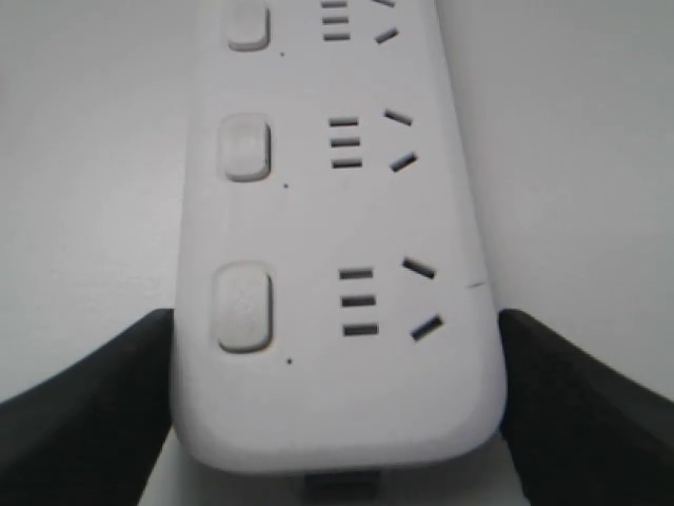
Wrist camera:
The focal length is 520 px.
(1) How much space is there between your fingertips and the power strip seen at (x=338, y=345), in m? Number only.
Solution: 0.017
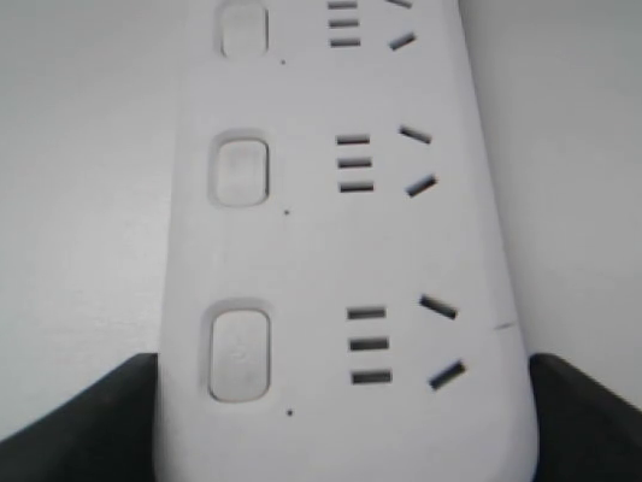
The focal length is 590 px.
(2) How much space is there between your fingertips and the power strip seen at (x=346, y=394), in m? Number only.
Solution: 0.015
